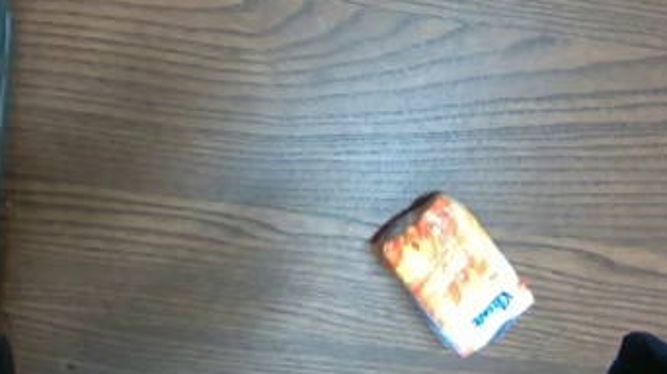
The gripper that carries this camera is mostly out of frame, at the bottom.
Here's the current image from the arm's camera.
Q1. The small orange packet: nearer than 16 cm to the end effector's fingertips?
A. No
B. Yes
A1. A

